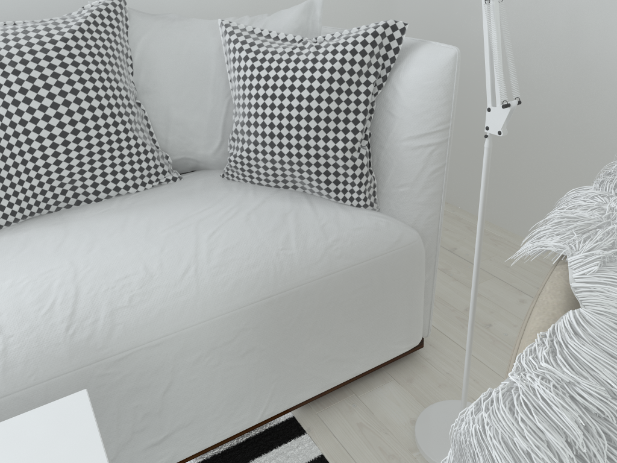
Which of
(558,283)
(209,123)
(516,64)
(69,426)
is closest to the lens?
(558,283)

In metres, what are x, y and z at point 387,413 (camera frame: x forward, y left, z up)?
(1.24, -0.18, -0.42)

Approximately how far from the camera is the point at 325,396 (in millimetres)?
1298

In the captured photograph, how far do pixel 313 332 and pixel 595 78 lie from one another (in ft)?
3.64

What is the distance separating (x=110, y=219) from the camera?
117 cm

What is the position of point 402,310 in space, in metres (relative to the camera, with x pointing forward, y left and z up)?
(1.26, -0.22, -0.19)

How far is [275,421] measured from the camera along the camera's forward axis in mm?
1236

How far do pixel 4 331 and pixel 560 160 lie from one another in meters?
1.59

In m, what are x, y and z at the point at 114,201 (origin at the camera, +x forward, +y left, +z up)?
(1.26, 0.46, 0.07)

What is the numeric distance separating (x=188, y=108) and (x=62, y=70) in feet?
1.00

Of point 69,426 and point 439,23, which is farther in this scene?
point 439,23

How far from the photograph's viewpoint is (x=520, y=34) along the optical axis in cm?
170

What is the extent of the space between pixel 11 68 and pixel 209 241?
1.92ft

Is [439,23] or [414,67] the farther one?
[439,23]

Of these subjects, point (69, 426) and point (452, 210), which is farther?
point (452, 210)

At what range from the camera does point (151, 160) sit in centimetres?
131

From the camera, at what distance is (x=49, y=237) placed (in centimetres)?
111

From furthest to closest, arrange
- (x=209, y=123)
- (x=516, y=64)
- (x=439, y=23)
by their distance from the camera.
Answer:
(x=439, y=23), (x=516, y=64), (x=209, y=123)

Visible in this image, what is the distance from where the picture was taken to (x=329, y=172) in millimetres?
1228

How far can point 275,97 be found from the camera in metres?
1.19

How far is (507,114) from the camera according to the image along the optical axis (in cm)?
80

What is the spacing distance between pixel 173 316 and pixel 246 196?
0.38 m

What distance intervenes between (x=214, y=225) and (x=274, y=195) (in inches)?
7.6
